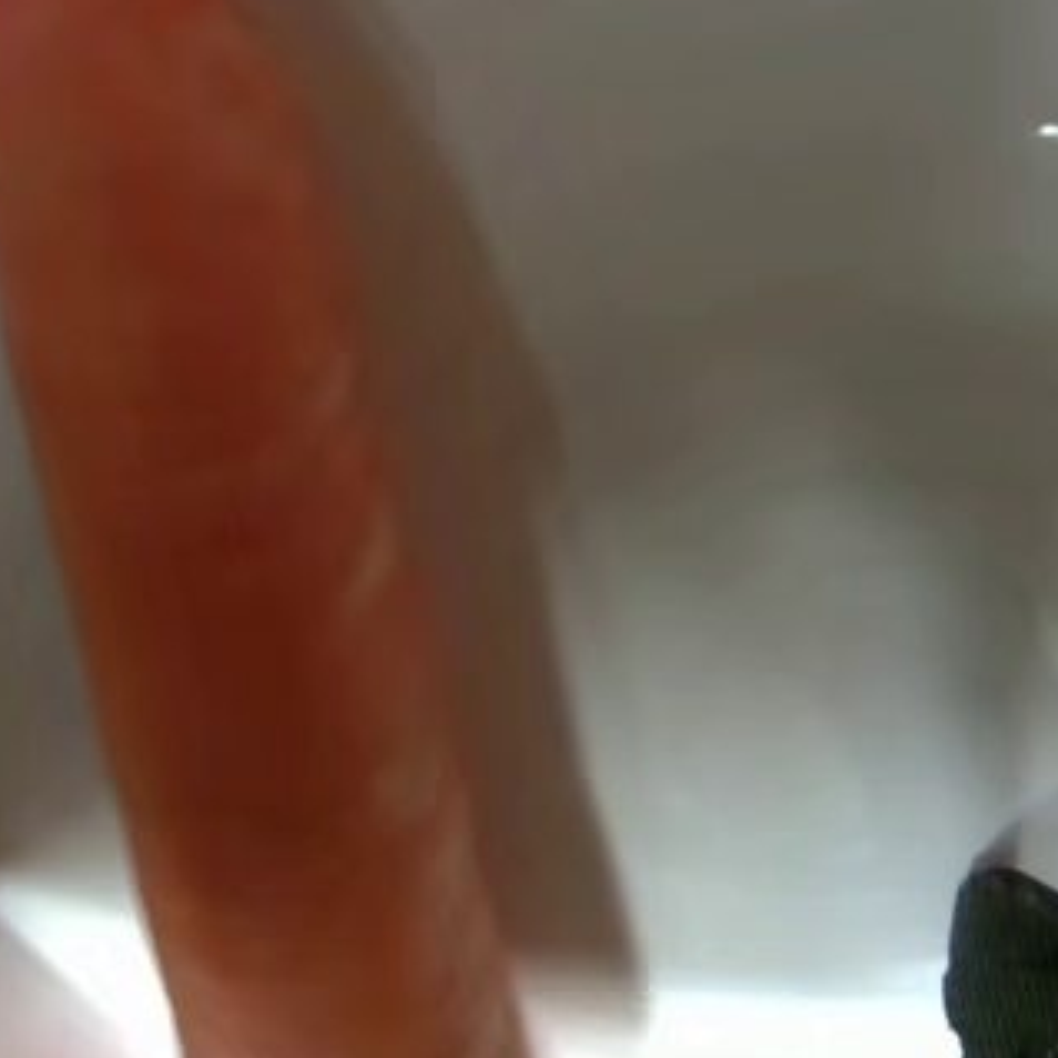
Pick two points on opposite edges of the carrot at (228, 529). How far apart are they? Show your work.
True size ≈ 2.5 cm
Opposite edges: (64, 570), (390, 490)
Size in pixels = √((390 - 64)² + (570 - 490)²) = 336 px
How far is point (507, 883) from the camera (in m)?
0.099
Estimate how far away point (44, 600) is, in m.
0.085
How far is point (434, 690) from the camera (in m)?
0.087
